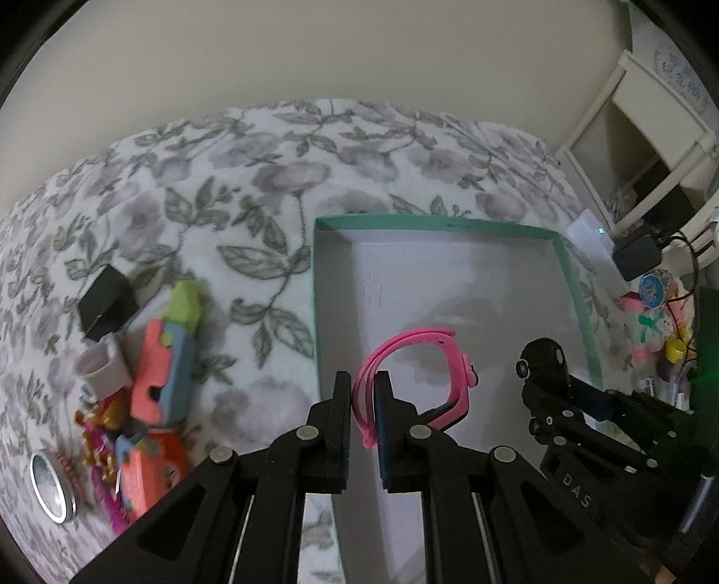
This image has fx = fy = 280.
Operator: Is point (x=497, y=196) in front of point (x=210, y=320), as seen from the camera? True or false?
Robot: false
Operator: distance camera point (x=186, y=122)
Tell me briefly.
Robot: Point (x=186, y=122) is at a depth of 25.0 cm.
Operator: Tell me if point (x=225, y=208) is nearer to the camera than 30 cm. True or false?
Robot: true
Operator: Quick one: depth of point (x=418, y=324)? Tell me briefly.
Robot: From the lens, point (x=418, y=324) is about 19.1 cm away.
